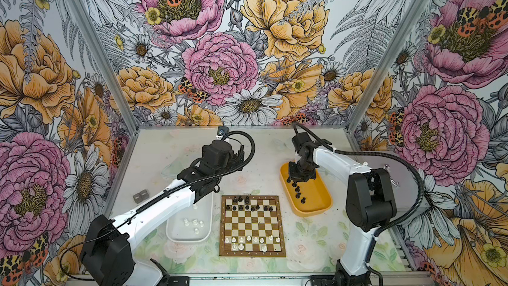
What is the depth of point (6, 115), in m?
0.57
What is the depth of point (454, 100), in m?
0.71
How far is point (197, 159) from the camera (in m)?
0.62
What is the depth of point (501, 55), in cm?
58.0
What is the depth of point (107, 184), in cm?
102.5
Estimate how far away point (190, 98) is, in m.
1.15
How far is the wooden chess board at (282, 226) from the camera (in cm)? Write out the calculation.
Endpoints: (278, 195), (286, 256)
True size ≈ 23.5 cm
Apparent size = √((286 - 278)² + (256 - 195)²) = 62 px
Focal length ≈ 230 px
Distance = focal length · true size / apparent size = 230 · 23.5 / 62 = 87.2 cm
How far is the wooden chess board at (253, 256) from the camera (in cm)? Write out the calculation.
Endpoints: (220, 257), (286, 256)
True size ≈ 23.8 cm
Apparent size = √((286 - 220)² + (257 - 256)²) = 66 px
Distance = focal length · true size / apparent size = 230 · 23.8 / 66 = 82.9 cm
